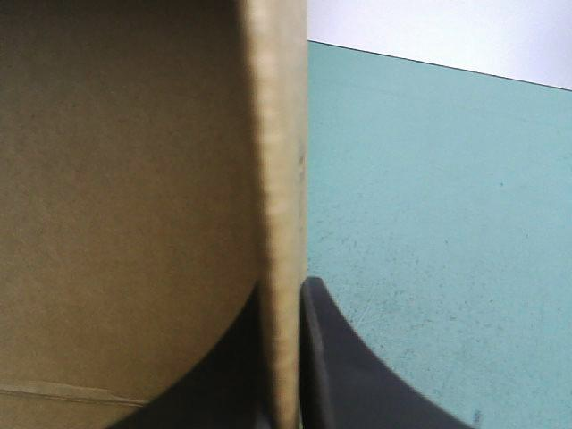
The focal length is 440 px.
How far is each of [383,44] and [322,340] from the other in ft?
1.659

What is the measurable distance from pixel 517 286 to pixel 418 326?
99mm

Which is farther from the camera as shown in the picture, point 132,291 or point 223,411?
point 132,291

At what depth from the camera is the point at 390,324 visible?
0.384 m

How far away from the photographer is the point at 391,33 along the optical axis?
0.532m

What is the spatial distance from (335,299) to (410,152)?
0.582 ft

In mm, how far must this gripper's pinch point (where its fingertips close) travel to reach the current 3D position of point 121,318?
100

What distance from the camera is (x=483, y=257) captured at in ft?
1.347

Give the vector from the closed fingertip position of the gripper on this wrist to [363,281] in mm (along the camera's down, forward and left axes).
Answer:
(48, 279, -70)

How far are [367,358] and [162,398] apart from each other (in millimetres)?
36

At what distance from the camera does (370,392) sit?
0.069m

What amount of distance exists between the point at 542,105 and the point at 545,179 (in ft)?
0.316

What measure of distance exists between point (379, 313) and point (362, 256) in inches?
2.07

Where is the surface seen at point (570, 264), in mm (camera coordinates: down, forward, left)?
(64, 407, -261)

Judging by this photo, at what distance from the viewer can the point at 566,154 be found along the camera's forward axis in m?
0.463

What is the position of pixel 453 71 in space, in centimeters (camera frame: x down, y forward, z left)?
(-14.2, 51.5, -19.6)

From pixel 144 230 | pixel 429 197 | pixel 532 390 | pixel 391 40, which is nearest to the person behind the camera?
pixel 144 230

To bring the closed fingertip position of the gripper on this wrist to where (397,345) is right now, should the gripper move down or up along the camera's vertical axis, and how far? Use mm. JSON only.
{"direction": "down", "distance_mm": 96}

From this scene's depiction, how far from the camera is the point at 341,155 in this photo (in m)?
0.463

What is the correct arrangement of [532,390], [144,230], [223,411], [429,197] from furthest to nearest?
[429,197]
[532,390]
[144,230]
[223,411]

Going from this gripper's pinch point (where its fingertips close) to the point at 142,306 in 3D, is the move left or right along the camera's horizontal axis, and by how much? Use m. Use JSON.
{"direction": "left", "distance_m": 0.062}

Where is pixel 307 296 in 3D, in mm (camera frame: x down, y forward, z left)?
(24, 105, -6)

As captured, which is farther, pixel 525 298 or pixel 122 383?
pixel 525 298

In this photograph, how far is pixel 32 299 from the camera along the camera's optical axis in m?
0.187

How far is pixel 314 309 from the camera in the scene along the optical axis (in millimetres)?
99

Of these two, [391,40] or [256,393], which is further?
[391,40]

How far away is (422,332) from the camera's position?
38.0 centimetres
